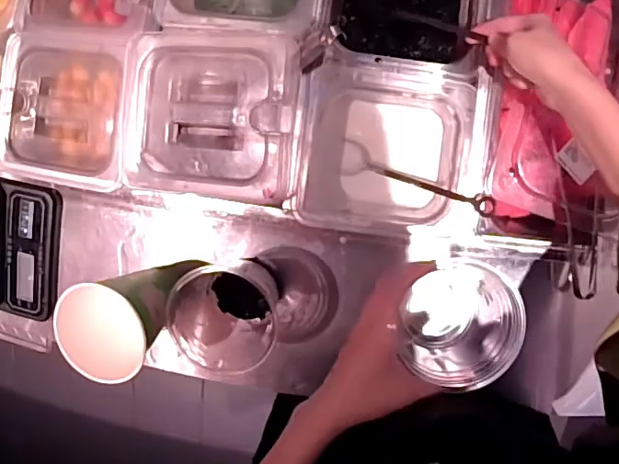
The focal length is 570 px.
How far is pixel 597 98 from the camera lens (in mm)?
382

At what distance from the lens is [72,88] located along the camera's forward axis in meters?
0.636

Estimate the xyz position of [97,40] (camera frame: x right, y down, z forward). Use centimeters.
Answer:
(-23.6, -20.1, 56.6)

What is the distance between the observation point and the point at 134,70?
54.1 centimetres

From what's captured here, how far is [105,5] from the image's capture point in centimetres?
61.2

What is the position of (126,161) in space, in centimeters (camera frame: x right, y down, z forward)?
(-18.7, -6.8, 55.8)

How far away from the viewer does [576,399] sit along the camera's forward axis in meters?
0.578

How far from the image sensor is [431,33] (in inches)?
22.79

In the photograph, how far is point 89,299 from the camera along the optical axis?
1.456ft

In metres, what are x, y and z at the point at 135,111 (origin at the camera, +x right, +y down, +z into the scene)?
(-0.178, -0.117, 0.549)

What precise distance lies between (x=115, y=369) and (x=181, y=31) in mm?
327

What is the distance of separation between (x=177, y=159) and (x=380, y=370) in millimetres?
286

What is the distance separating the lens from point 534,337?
632mm

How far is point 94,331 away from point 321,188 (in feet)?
0.942

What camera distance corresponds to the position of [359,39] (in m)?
0.580
